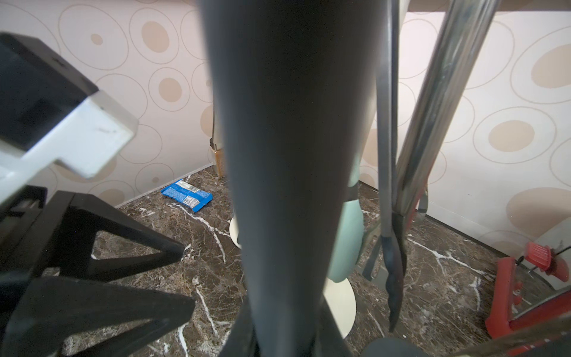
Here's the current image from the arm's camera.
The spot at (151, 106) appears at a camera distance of 52.0cm.
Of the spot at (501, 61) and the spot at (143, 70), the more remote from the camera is the spot at (143, 70).
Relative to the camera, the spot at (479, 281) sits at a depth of 37.3cm.
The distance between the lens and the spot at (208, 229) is 44.8cm.
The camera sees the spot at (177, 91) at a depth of 55.0cm.
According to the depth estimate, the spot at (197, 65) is 56.1cm from the camera.
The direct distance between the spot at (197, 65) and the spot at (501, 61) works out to 67.0cm.
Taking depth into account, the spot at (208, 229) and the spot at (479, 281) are 54.7cm apart.
